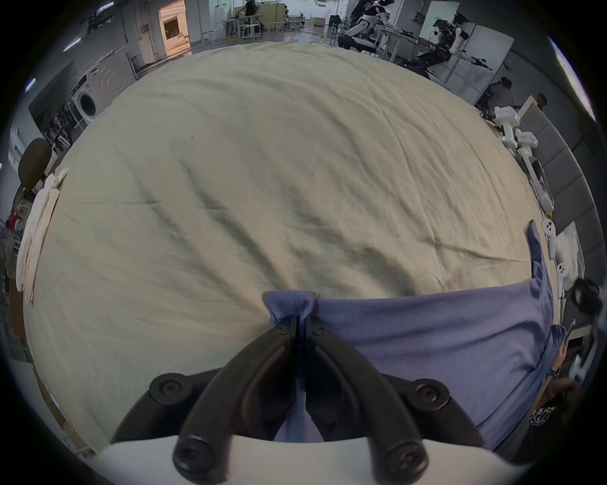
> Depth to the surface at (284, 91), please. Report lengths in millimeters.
170
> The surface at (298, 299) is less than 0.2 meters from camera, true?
yes
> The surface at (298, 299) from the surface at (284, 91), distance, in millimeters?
233
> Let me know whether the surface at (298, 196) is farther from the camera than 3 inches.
yes
